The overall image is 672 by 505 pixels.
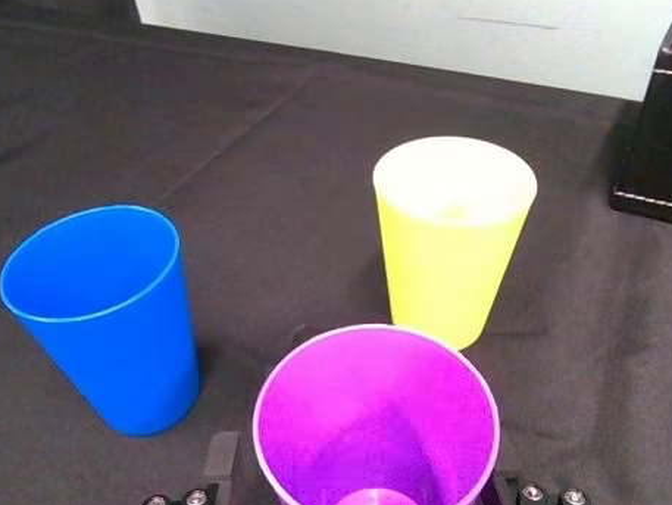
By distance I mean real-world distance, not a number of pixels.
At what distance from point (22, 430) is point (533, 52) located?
0.688m

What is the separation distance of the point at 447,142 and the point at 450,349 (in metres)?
0.117

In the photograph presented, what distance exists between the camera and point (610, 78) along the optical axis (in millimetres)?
694

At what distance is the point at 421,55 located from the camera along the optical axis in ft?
2.618

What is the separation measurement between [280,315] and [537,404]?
0.418ft

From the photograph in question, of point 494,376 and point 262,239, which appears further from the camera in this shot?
point 262,239

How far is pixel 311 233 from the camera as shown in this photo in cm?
34.4

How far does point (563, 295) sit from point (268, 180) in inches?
7.86

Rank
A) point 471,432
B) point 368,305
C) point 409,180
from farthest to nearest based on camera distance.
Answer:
1. point 368,305
2. point 409,180
3. point 471,432

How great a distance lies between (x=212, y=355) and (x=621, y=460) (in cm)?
18.0

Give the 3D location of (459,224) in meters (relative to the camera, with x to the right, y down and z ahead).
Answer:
(0.044, -0.010, 0.208)

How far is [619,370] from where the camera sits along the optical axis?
0.257 meters

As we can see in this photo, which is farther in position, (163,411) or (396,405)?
(163,411)

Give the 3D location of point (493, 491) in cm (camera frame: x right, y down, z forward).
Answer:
(4.2, 6.4, 15.4)

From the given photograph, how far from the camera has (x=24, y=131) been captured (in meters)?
0.466

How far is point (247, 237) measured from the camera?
0.345 m

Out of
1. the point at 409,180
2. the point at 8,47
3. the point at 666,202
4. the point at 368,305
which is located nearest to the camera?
the point at 409,180

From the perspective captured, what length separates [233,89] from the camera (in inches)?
19.87

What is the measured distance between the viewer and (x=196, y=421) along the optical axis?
24.8 centimetres

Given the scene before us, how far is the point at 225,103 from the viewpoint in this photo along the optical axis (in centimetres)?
48.3

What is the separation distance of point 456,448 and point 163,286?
4.28 inches

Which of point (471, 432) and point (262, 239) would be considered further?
point (262, 239)

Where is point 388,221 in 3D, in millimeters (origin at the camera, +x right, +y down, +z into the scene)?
(21, -12, 227)
